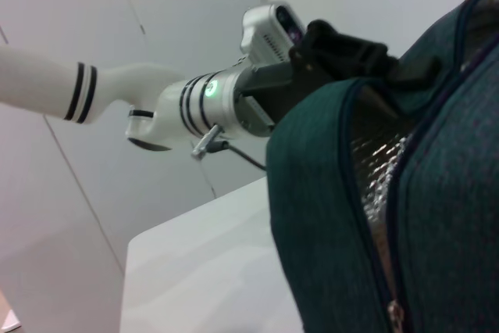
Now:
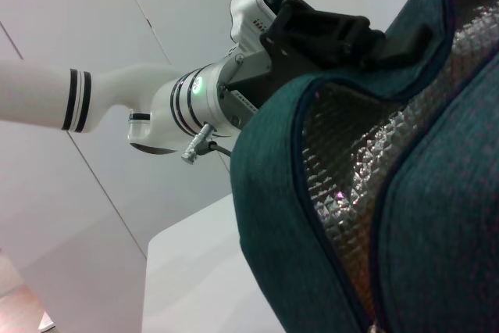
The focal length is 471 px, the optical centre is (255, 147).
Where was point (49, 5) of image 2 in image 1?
[46, 2]
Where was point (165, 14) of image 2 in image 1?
[161, 21]
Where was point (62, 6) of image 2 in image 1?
[58, 4]
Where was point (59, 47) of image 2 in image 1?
[52, 44]
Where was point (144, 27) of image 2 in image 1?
[139, 32]
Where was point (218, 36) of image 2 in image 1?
[210, 46]
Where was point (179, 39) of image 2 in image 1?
[173, 46]
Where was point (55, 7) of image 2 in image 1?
[51, 4]
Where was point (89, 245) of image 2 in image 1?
[63, 244]
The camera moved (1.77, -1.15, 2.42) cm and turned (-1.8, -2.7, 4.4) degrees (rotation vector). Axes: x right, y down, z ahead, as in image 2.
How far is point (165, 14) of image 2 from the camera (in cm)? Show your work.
Match in image 1: (161, 21)
Lens distortion: small
Corrected for the turn = (161, 21) rotated by (1.8, 2.7, -4.4) degrees = (173, 13)
Disparity in x = 173 - 165 = 8 px, too small to triangulate
Depth: about 138.7 cm
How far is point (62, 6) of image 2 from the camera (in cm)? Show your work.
Match in image 1: (58, 4)
Lens distortion: small
Corrected for the turn = (58, 4) rotated by (1.8, 2.7, -4.4) degrees = (71, 5)
Disparity in x = 71 - 62 = 9 px, too small to triangulate
Depth: about 134.9 cm
